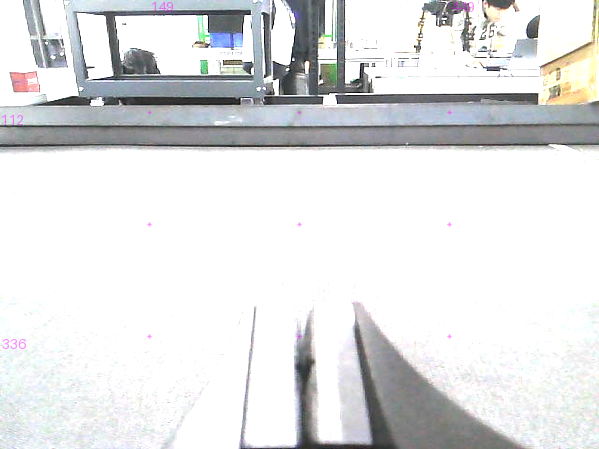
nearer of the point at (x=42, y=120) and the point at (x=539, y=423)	point at (x=539, y=423)
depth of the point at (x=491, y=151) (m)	0.862
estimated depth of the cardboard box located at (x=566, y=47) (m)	0.933
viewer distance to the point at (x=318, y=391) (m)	0.083
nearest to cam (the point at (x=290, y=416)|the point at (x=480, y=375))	point at (x=290, y=416)
